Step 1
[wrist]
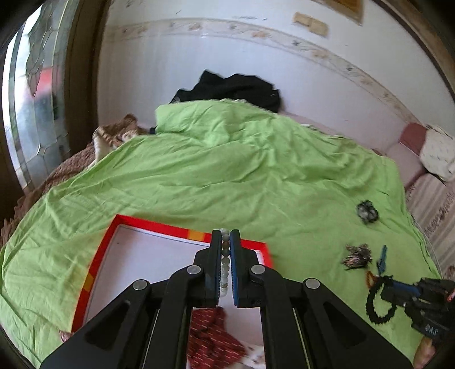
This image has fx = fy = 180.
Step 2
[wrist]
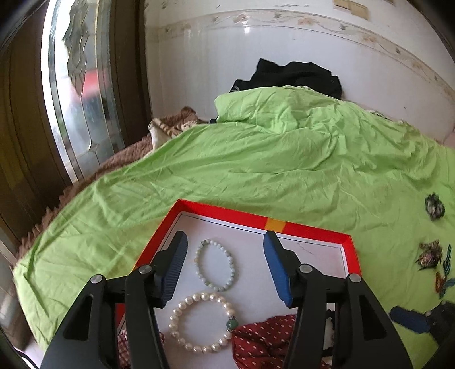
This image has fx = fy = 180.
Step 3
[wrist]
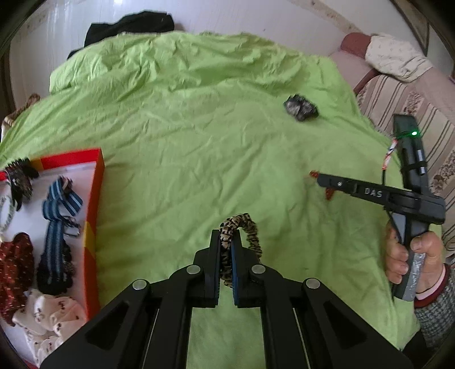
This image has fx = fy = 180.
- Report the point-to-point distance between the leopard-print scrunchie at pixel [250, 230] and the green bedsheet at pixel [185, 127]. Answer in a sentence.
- Going straight from the leopard-print scrunchie at pixel [250, 230] to the green bedsheet at pixel [185, 127] covers 215 mm.
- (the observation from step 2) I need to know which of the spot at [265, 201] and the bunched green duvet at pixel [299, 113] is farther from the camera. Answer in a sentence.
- For the spot at [265, 201] versus the bunched green duvet at pixel [299, 113], the deeper object is the bunched green duvet at pixel [299, 113].
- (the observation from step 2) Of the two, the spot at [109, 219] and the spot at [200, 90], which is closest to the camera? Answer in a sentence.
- Of the spot at [109, 219] and the spot at [200, 90], nearest the camera position is the spot at [109, 219].
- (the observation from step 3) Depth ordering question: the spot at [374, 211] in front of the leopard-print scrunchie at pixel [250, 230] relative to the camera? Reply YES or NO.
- NO
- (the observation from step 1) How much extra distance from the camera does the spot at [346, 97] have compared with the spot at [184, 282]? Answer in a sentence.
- The depth gap between the spot at [184, 282] and the farther spot at [346, 97] is 575 mm.
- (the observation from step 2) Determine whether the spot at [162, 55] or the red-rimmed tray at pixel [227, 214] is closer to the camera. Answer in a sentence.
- The spot at [162, 55] and the red-rimmed tray at pixel [227, 214] differ in depth, and the closer of them is the red-rimmed tray at pixel [227, 214].
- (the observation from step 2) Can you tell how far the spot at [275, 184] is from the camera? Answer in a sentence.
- Seen from the camera, the spot at [275, 184] lies at a depth of 333 mm.
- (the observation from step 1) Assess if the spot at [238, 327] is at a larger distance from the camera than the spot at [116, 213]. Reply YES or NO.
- NO
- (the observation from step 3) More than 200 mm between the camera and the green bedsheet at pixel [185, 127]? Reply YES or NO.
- YES
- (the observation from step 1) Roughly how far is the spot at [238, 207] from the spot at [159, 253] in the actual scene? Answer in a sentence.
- Measured point to point, the spot at [238, 207] and the spot at [159, 253] are 207 mm apart.
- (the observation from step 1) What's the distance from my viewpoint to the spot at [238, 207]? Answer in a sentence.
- The camera is separated from the spot at [238, 207] by 394 mm.
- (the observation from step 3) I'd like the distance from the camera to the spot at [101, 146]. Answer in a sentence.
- In camera coordinates, the spot at [101, 146] has a depth of 215 mm.
